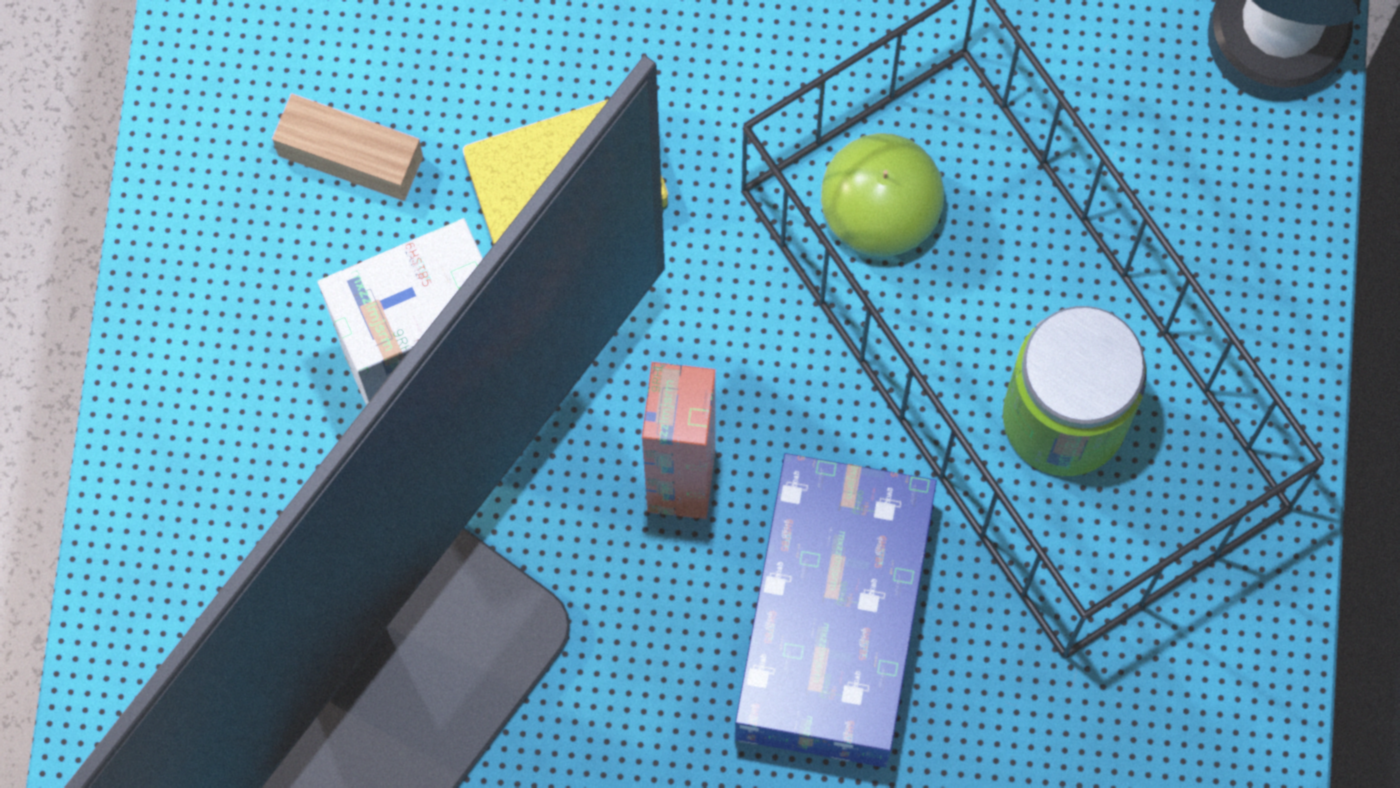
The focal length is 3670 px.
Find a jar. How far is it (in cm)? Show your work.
Pixel: (1074, 390)
Edge pixels: (1013, 370), (1135, 411)
Apparent span = √((1135 − 1013)² + (411 − 370)²) = 129 px
True span ≈ 7.7 cm
Depth = focal length × true span ÷ apparent span = 3670 × 7.7 ÷ 129 = 219.1 cm
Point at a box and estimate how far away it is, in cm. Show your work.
Pixel: (835, 610)
Edge pixels: (809, 753), (861, 466)
Apparent span = √((861 − 809)² + (753 − 466)²) = 292 px
True span ≈ 17.8 cm
Depth = focal length × true span ÷ apparent span = 3670 × 17.8 ÷ 292 = 223.7 cm
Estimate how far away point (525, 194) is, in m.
2.334
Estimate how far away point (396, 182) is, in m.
2.328
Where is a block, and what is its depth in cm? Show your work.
Pixel: (348, 147)
Edge pixels: (279, 122), (416, 171)
Apparent span = √((416 − 279)² + (171 − 122)²) = 145 px
True span ≈ 9.3 cm
Depth = focal length × true span ÷ apparent span = 3670 × 9.3 ÷ 145 = 235.4 cm
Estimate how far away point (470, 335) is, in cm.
191.5
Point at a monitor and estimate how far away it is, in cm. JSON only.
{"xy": [379, 535], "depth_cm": 202.5}
